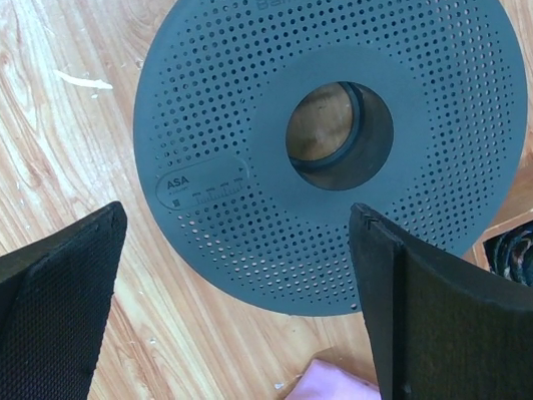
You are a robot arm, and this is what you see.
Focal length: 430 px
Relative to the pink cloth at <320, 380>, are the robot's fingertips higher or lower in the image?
higher
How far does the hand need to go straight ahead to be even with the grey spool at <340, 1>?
9.9 cm
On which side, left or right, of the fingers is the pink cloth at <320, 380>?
right
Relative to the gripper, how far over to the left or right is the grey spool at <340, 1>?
4.4 cm right
